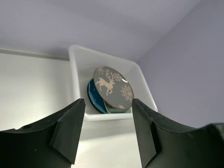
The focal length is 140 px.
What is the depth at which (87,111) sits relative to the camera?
1.835 feet

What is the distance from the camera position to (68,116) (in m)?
0.099

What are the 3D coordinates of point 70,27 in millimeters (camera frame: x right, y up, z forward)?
(-164, 226, 522)

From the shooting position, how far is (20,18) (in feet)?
1.412

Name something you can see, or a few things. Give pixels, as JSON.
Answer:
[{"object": "bin", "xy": [78, 70]}]

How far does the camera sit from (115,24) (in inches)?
23.23

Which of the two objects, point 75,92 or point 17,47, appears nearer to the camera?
point 75,92

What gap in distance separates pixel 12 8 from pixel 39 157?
50.1 centimetres

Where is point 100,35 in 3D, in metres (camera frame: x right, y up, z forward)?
(-0.057, 0.228, 0.612)

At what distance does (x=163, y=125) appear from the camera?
7.4 centimetres

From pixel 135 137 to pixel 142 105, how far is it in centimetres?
56.6

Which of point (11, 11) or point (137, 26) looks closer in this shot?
point (11, 11)

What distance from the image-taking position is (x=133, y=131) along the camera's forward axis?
64.7 centimetres

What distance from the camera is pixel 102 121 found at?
578 mm

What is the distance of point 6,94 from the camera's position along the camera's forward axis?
423 millimetres

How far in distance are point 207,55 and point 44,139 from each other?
0.745 meters

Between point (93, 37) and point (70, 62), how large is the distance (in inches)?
7.43

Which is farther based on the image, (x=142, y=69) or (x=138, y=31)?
(x=142, y=69)
